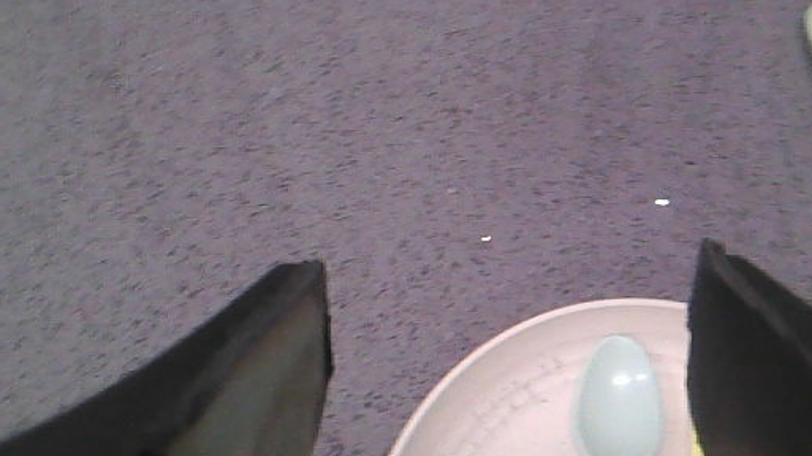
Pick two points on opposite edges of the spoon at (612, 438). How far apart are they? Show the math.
True span ≈ 3.1 cm
Endpoints: (576, 438), (660, 438)
Span in the image = 660 - 576 = 84 px
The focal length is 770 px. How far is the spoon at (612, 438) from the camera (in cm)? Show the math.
Depth = focal length · true span / span in the image = 770 · 3.1 / 84 = 28.4 cm
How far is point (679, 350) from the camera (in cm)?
31.3
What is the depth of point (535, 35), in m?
0.454
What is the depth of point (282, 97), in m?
0.420
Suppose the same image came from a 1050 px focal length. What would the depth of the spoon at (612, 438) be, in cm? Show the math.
Depth = focal length · true span / span in the image = 1050 · 3.1 / 84 = 38.8 cm
